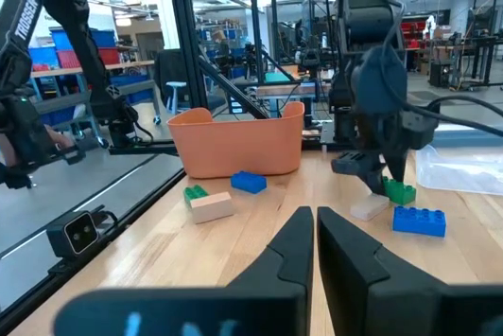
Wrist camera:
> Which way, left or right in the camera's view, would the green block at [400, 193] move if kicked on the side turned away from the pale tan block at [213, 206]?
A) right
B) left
B) left
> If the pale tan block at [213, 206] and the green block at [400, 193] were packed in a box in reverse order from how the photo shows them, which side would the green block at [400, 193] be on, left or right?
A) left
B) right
A) left
